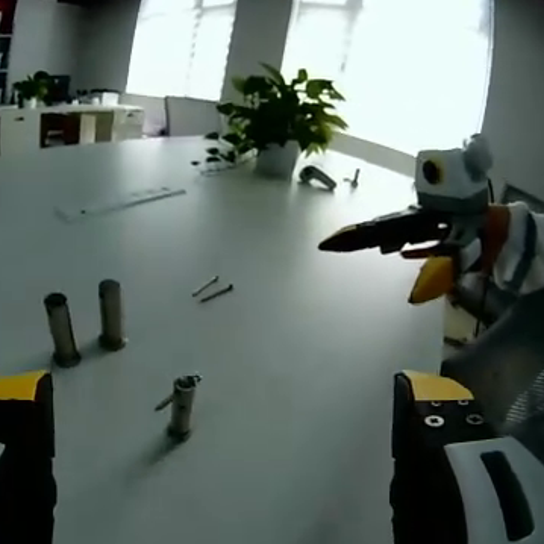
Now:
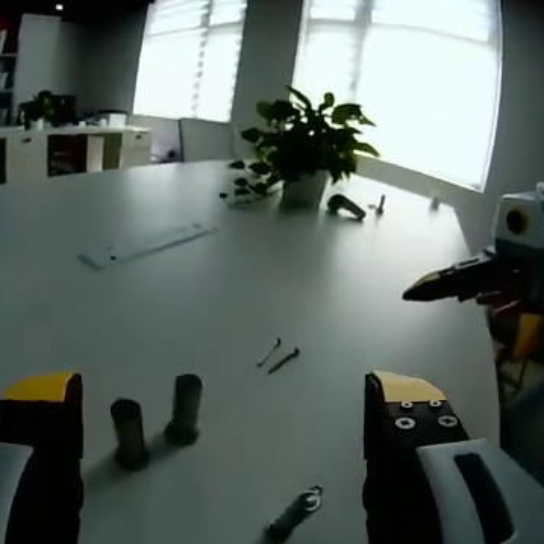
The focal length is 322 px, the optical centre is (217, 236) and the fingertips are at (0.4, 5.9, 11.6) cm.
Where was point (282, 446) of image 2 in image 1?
[199, 360]
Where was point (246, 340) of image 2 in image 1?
[187, 276]
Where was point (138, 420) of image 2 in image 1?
[65, 312]
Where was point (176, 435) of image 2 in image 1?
[105, 343]
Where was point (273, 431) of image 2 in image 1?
[194, 347]
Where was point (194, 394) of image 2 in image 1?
[114, 298]
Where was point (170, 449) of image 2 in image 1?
[100, 353]
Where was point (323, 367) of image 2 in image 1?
[255, 302]
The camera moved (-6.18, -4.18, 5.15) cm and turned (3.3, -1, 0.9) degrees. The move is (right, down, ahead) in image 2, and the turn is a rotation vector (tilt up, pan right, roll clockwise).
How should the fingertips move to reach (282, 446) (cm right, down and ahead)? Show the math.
In image 1: (199, 360)
Lens distortion: too large to triangulate
Estimated depth ≈ 21.9 cm
Right of the camera ≈ 5.3 cm
Down from the camera ≈ 17.2 cm
Offset = (right, down, depth) - fingertips = (5.3, 17.2, 21.9) - (0.4, 5.9, 11.6) = (4.9, 11.3, 10.3) cm
Between the fingers? no
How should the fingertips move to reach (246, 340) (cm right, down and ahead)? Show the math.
In image 1: (187, 276)
Lens distortion: small
Corrected for the turn = (187, 276) rotated by (-3.3, 1, -0.9) degrees = (193, 295)
Disparity in x = 193 - 246 = -53 px
Pixels from centre = 193 - 217 = -24 px
Depth = (focal length · move right - pixels from centre · move ahead) / disparity = (322 · (-6.18) - (-24) · 5.15) / (-53) = (-1989.96 - (-123.6)) / (-53) = -1866.36 / (-53) = 35.2 cm
Right of the camera ≈ 3.3 cm
Down from the camera ≈ 11.9 cm
Offset = (right, down, depth) - fingertips = (3.3, 11.9, 35.2) - (0.4, 5.9, 11.6) = (2.9, 6.0, 23.6) cm
Between the fingers? no
